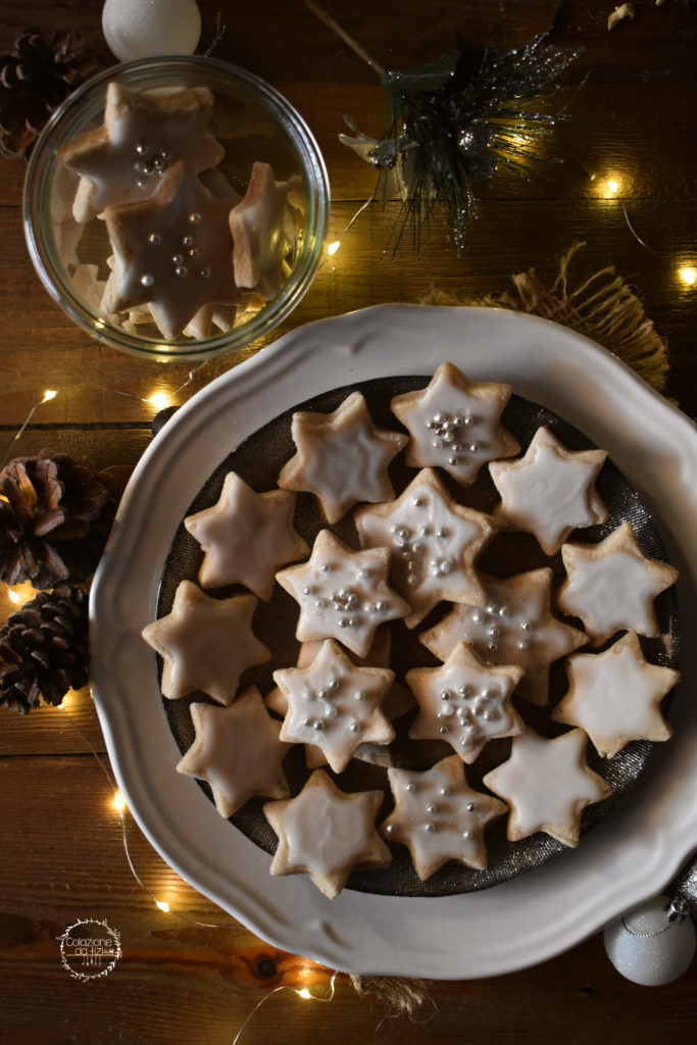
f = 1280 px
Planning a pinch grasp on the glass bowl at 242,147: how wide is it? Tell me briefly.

Around 132 millimetres across.

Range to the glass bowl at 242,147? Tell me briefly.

Around 550 millimetres.

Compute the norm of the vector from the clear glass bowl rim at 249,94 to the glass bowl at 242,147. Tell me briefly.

Somewhere around 23 millimetres.

